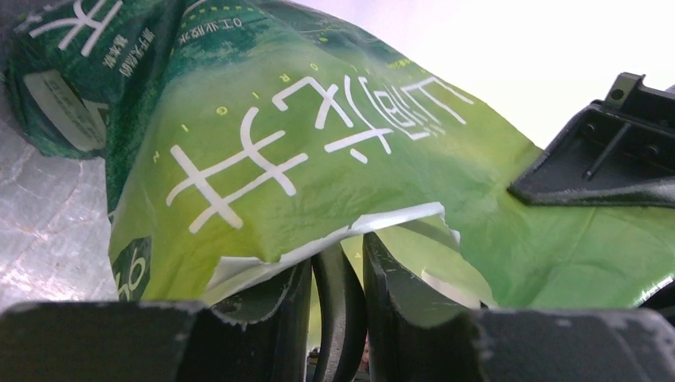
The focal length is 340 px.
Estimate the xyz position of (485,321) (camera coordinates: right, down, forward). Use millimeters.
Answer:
(14, 13, 34)

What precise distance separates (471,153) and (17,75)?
22.7 centimetres

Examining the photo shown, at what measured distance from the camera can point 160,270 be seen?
0.099 meters

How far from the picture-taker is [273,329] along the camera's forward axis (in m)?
0.059

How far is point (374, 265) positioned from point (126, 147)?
124 millimetres

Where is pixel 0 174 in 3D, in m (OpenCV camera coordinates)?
(-0.180, -0.009, 0.179)

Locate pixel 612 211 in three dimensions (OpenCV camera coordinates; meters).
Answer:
(0.129, 0.009, 0.163)

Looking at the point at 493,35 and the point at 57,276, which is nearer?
the point at 57,276

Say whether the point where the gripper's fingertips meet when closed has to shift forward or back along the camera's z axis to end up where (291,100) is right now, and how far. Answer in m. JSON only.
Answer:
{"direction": "back", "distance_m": 0.021}

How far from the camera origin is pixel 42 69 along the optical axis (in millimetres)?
161

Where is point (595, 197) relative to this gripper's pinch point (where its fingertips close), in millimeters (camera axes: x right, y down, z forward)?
(122, -16, 13)

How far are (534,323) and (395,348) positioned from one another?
0.037 metres

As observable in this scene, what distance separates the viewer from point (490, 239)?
5.74 inches

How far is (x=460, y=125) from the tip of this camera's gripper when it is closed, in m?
0.084

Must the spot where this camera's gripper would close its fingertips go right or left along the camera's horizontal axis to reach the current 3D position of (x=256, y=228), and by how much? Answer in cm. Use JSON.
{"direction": "left", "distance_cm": 2.2}

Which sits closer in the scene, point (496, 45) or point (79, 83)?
point (79, 83)

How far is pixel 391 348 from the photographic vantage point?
6.8 centimetres

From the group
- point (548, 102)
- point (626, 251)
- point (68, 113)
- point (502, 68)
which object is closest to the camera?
point (626, 251)

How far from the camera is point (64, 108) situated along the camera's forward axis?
171mm

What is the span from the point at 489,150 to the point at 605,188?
5.6 centimetres

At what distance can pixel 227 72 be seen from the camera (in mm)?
134

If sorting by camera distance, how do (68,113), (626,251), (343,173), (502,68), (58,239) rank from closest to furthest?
(343,173), (626,251), (68,113), (58,239), (502,68)

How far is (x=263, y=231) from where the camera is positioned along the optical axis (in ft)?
0.315

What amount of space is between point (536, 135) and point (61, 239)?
74.7 centimetres

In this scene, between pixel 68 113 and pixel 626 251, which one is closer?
pixel 626 251

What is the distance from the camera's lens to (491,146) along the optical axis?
0.175 meters

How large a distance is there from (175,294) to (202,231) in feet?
0.061
